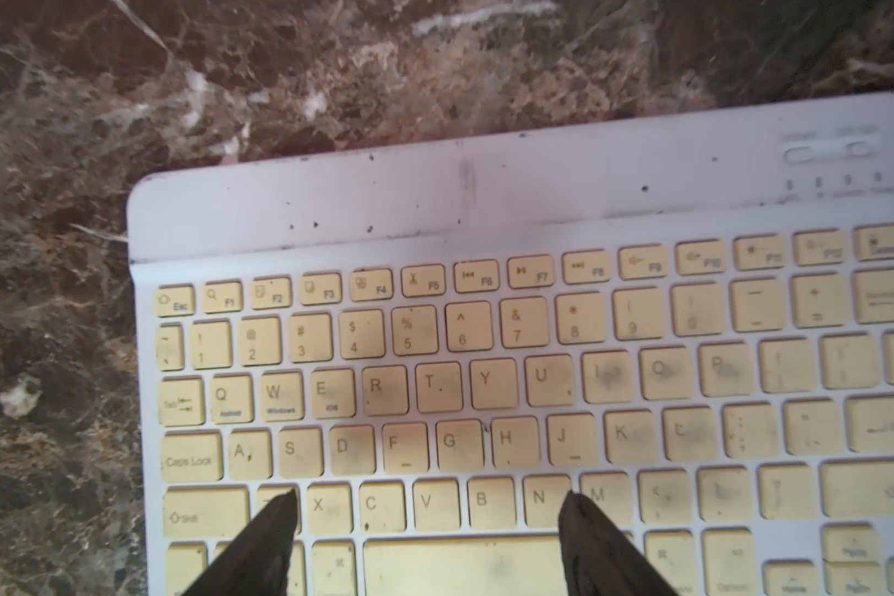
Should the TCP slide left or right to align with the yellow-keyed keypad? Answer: Right.
